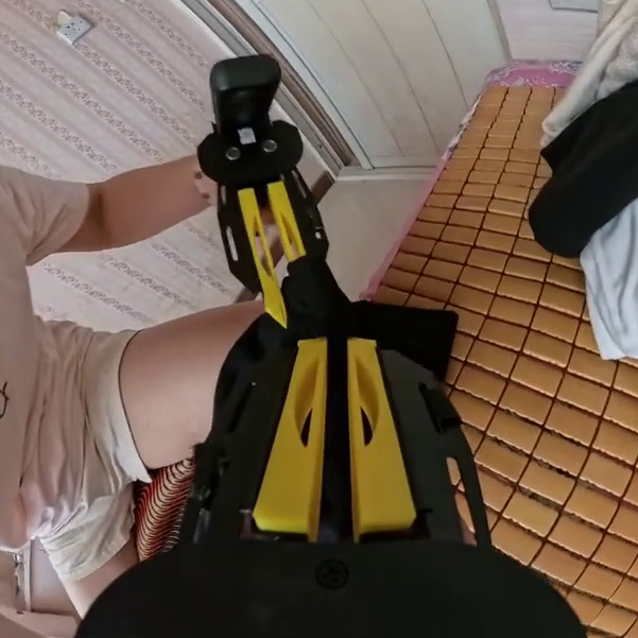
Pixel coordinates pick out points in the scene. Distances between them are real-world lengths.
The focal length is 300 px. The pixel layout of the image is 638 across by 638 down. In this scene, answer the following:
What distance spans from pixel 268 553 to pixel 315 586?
1.1cm

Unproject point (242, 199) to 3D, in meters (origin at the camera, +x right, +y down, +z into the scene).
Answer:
(-0.056, -0.088, 0.207)

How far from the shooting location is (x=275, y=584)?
0.128ft

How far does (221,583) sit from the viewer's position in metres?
0.039

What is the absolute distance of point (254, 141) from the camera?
8.44 inches

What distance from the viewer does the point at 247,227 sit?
201 mm

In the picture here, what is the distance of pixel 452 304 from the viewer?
357 mm

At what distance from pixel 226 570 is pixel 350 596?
2.3 centimetres

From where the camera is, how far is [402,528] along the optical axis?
0.054 metres

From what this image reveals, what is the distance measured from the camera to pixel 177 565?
0.134ft

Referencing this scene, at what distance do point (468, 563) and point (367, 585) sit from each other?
0.76 inches

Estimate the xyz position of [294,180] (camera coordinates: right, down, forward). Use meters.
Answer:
(-0.020, -0.107, 0.221)

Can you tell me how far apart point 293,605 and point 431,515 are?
0.035 m

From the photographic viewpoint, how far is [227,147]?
0.209 metres

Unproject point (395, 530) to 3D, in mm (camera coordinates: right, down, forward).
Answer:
(16, 46, 54)

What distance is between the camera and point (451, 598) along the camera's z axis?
1.34 inches
